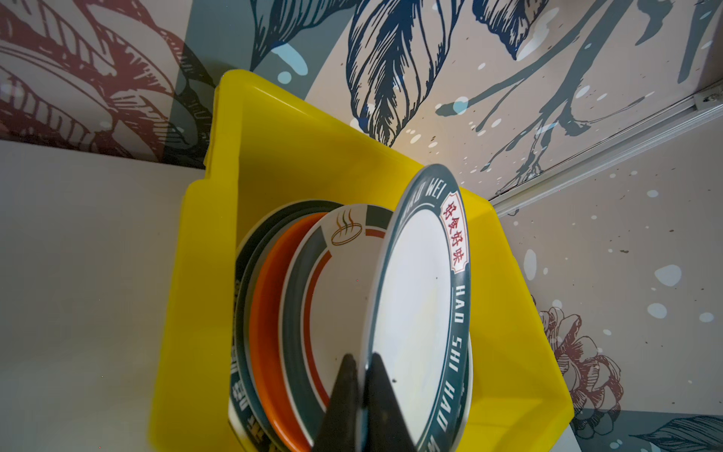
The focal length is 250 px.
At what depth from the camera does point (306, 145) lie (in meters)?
0.192

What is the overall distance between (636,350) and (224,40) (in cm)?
73.8

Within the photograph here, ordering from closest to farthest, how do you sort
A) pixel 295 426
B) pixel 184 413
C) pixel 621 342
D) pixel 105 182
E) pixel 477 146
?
pixel 184 413, pixel 295 426, pixel 105 182, pixel 477 146, pixel 621 342

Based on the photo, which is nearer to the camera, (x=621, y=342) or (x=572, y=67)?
(x=572, y=67)

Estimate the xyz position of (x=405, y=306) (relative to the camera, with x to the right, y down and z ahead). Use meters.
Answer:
(0.027, 0.048, 0.153)

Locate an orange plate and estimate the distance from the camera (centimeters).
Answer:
(266,332), 14.7 centimeters

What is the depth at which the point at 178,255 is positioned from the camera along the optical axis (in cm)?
9.5

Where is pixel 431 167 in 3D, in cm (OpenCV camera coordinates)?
(3.6, -2.5, 12.6)

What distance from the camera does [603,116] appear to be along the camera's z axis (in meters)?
0.405

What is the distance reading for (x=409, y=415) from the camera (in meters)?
0.158

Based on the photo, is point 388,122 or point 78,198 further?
point 388,122

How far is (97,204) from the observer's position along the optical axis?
15.9 cm

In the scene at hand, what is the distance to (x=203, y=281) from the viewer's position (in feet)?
0.308

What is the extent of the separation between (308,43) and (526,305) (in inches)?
13.81

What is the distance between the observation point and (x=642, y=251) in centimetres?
46.1

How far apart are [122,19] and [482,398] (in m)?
0.450

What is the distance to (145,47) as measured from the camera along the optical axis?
5.79 inches

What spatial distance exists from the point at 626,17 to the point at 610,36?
0.017m
